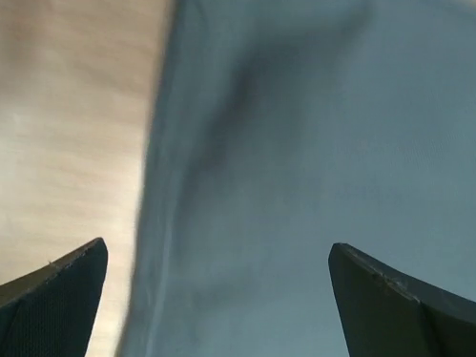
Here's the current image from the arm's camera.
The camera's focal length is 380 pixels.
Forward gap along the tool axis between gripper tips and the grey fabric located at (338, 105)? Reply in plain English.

The grey fabric located at (338, 105) lies ahead of the gripper tips, along the gripper axis, by 0.109 m.

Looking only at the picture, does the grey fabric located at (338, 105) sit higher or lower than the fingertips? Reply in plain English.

In the picture, the grey fabric located at (338, 105) appears higher than the fingertips.

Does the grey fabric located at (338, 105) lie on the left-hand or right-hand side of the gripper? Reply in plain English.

With respect to the fingers, the grey fabric located at (338, 105) is located on the right.

